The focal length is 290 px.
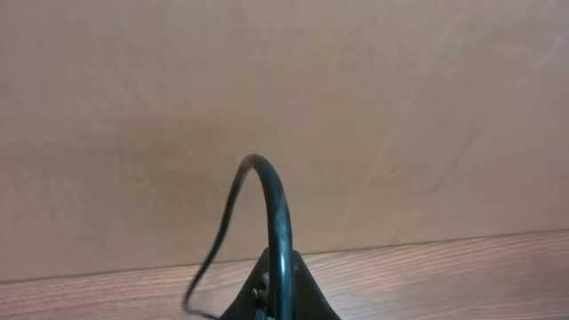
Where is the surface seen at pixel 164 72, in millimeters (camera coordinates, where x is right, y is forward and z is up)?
(-106, 252, 77)

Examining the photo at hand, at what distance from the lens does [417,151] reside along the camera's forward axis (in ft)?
1.283

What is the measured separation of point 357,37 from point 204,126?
172mm

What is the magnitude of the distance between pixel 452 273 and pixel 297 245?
0.320 meters

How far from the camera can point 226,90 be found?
0.900 feet

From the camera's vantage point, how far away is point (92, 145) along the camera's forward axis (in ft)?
0.969

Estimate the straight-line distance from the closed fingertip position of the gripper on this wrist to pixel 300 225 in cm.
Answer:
38.8

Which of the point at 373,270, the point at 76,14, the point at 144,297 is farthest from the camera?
the point at 373,270

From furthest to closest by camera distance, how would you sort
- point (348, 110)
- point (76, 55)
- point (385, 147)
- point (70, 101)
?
point (385, 147)
point (348, 110)
point (70, 101)
point (76, 55)

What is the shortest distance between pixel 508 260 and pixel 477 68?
1.671ft

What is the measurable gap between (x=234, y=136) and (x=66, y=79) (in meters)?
0.156

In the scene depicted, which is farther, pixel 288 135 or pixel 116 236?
pixel 116 236

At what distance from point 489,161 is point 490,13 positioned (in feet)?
0.835

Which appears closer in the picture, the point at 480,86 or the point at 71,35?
the point at 71,35

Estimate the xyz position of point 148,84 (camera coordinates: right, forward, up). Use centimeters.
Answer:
(-12.2, 25.7, 6.9)

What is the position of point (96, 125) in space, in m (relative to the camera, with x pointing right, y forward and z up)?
(-0.184, 0.279, 0.034)

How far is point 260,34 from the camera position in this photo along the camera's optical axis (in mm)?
242

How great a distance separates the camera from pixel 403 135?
362 mm

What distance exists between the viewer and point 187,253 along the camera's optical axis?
18.85 inches

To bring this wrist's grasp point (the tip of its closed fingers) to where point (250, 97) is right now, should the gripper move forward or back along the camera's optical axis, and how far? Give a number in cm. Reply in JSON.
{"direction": "forward", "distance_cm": 18.9}

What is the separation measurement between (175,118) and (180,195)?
12.4cm

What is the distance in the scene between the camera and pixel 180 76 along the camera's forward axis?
25.7 centimetres

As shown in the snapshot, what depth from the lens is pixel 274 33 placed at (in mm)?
243

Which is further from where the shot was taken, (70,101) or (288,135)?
(288,135)

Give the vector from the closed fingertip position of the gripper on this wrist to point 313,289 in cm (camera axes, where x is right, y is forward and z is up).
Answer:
(0.7, -2.9, 0.4)

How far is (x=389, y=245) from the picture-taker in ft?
1.936

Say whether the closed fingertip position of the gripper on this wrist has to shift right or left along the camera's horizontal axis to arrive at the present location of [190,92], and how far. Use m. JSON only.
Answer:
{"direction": "left", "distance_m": 0.088}
